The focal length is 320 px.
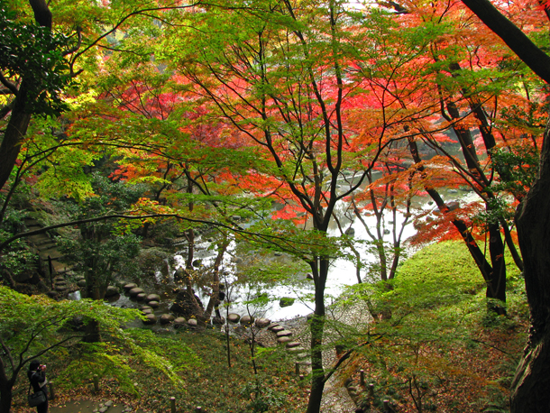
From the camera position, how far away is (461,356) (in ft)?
21.9

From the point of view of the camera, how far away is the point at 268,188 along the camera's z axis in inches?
304

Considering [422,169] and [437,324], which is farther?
[422,169]

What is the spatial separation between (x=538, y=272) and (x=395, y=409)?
13.2ft

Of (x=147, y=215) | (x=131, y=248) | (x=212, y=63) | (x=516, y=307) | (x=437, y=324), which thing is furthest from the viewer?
(x=131, y=248)

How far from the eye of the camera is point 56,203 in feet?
35.7

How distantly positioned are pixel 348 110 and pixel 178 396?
6.73 m

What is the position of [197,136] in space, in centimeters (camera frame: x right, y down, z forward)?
(-232, -208, 963)

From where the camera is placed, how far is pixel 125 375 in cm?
450

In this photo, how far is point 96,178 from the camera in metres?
9.90

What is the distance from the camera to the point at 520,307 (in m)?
7.36

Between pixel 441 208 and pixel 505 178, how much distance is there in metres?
2.26

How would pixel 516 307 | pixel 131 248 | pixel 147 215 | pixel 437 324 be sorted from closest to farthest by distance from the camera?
pixel 147 215 → pixel 437 324 → pixel 516 307 → pixel 131 248

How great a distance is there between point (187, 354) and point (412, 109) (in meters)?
5.28

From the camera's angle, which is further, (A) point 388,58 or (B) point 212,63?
(B) point 212,63

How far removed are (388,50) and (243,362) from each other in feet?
25.3

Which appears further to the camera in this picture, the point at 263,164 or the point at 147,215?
the point at 263,164

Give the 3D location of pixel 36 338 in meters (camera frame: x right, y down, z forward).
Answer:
(-3.45, 1.91, 4.68)

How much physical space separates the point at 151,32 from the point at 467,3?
492 centimetres

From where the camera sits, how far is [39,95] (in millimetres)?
3012

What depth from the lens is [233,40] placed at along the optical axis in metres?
5.14

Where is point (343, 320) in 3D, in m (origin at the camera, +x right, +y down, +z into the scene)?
(2.17, 3.64, 10.31)

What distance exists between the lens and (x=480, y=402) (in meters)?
5.18
